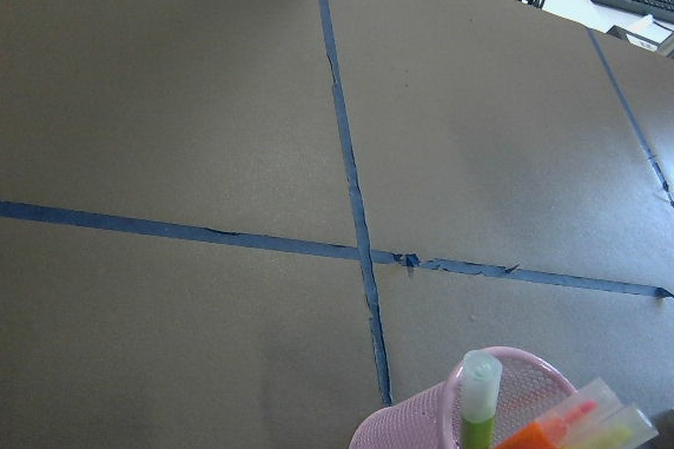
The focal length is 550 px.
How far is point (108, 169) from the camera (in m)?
0.335
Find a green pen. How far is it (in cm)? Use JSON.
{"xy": [482, 369], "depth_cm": 22.1}
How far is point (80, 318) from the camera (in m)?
0.283
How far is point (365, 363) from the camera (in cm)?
33.6
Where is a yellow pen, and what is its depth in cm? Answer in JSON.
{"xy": [628, 428], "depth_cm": 23.7}
